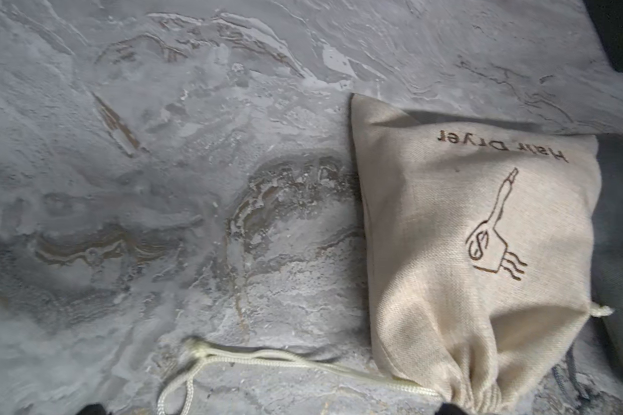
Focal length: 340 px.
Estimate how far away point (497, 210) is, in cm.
21.2
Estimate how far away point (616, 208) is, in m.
0.294
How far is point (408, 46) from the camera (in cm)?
31.4
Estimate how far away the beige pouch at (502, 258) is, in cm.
23.0
